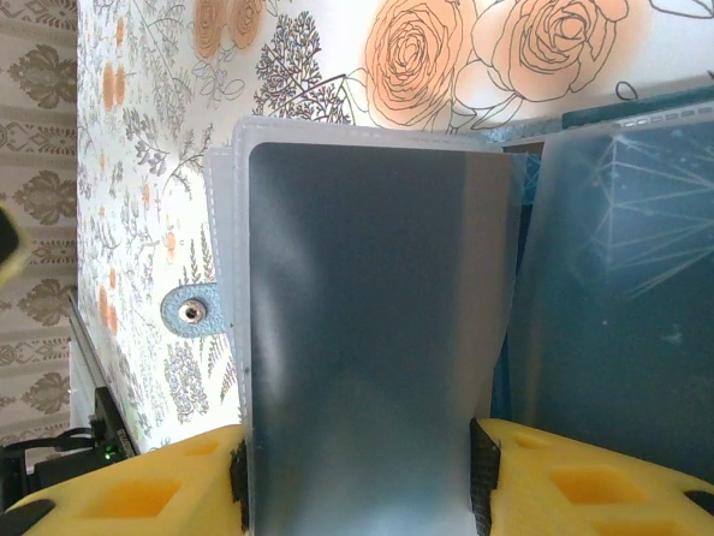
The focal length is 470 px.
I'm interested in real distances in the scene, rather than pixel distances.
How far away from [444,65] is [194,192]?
0.175 metres

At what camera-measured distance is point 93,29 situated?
0.425m

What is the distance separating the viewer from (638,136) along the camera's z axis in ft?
0.273

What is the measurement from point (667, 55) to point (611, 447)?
71 millimetres

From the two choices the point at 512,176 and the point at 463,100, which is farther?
the point at 463,100

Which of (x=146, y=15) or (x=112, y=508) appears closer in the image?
(x=112, y=508)

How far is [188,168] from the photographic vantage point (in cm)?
25.9

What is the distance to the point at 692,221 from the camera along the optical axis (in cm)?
7.7

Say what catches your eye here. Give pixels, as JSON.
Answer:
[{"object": "clear sleeve", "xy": [369, 313]}]

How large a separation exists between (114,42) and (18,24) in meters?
0.232

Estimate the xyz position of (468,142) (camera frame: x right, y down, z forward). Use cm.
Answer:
(2.6, -3.0, 11.0)

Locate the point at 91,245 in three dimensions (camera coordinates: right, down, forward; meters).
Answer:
(-0.276, -0.023, 0.487)

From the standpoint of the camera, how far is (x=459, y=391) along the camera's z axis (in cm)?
8.8

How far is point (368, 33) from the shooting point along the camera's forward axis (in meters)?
0.139

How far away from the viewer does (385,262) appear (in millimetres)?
79

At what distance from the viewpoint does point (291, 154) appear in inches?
2.89

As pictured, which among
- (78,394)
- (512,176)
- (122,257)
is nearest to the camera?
(512,176)

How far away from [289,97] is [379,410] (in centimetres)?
13.1
